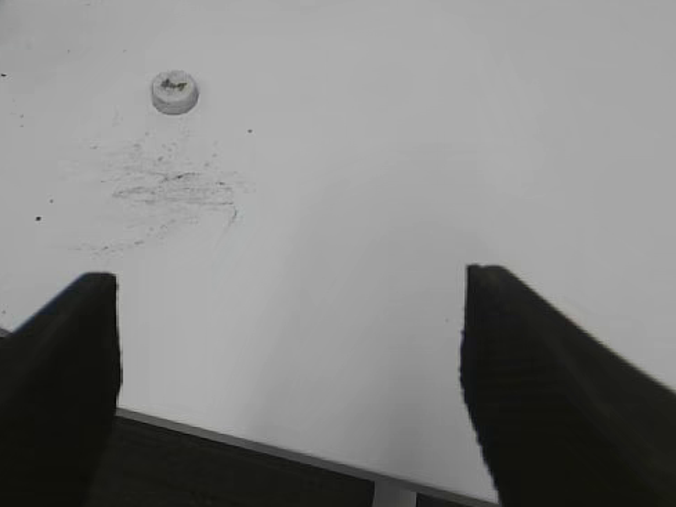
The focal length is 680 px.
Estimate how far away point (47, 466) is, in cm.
8.8
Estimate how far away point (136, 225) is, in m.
0.40
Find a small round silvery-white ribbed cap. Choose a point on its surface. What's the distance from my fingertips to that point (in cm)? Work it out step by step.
Where the fingertips would meet: pixel (296, 321), depth: about 12.1 cm
Small round silvery-white ribbed cap: pixel (176, 90), depth: about 44.6 cm
Forward = object depth - fingertip depth = 44.6 - 12.1 = 32.5 cm
Right of the fingertips: about -8.2 cm
Down from the fingertips: about -8.4 cm
Total distance = sqrt(forward^2 + right^2 + down^2) = sqrt(32.5^2 + (-8.2)^2 + (-8.4)^2) = 34.6 cm
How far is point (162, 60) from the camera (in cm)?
47.5
